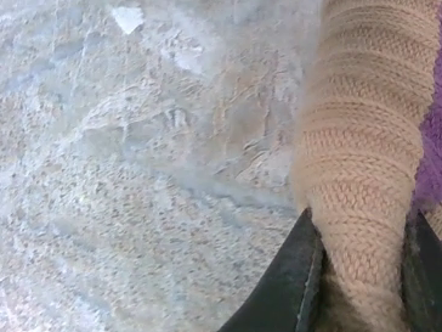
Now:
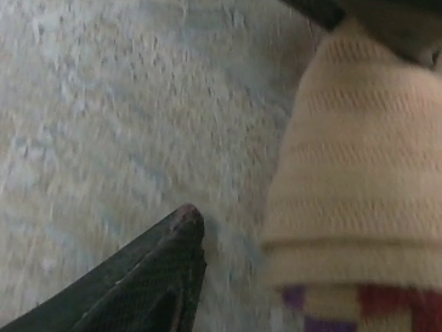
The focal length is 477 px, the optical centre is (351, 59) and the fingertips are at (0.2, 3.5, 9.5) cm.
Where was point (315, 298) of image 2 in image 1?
out of view
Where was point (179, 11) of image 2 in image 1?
[119, 131]
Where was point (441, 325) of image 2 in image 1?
out of view
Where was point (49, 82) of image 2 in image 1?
[3, 238]
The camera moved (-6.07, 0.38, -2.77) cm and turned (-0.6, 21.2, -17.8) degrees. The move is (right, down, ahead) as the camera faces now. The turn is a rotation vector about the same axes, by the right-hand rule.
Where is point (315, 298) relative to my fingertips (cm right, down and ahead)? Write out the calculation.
Match in image 1: out of view, so can't triangulate
Depth by eye ~ 8.0 cm
Right of the camera = (x - centre x) * depth / focal length = (315 - 351) * 8.0 / 477 = -0.6 cm
Down from the camera = (y - centre y) * depth / focal length = (298 - 59) * 8.0 / 477 = 4.0 cm
From the fingertips = (right, down, depth) - fingertips = (-0.6, 4.0, 8.0) - (0.2, 3.5, 9.5) = (-0.8, 0.5, -1.5) cm
If I closed now, would that point be between the fingertips? yes
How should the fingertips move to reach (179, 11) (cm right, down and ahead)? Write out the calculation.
Match in image 1: (119, 131)
Lens distortion: small
With the camera's turn undone = (119, 131) rotated by (0.6, -21.2, 17.8) degrees = (-176, 16)
Parallax in x = -176 - 179 = -355 px
Pixels from centre = -176 - 351 = -527 px
Depth = (focal length * move right - pixels from centre * move ahead) / parallax = (477 * (-6.07) - (-527) * (-2.77)) / (-355) = (-2895.39 - 1459.79) / (-355) = -4355.18 / (-355) = 12.3 cm
Right of the camera = (x - centre x) * depth / focal length = (179 - 351) * 12.3 / 477 = -4.4 cm
Down from the camera = (y - centre y) * depth / focal length = (11 - 59) * 12.3 / 477 = -1.2 cm
From the fingertips = (right, down, depth) - fingertips = (-4.4, -1.2, 12.3) - (0.2, 3.5, 9.5) = (-4.6, -4.7, 2.8) cm
If I closed now, would that point be between the fingertips? no
